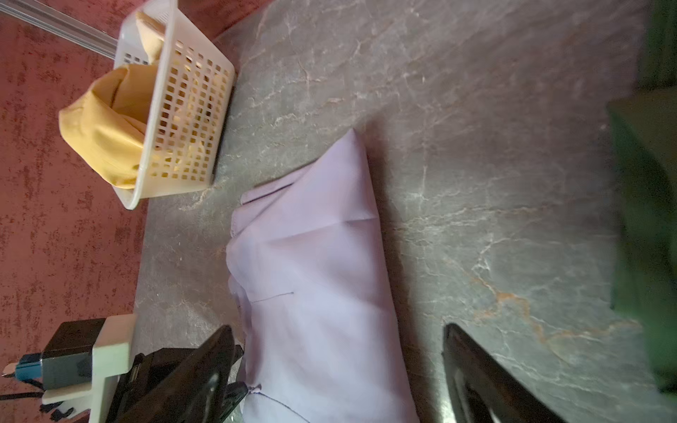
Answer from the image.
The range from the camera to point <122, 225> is 0.62 m.
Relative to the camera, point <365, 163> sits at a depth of 0.19 m.
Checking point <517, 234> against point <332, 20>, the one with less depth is point <517, 234>.
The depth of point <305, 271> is 0.20 m.
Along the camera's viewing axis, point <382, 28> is 0.22 m out.
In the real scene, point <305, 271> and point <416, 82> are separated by 0.17 m, point to point.
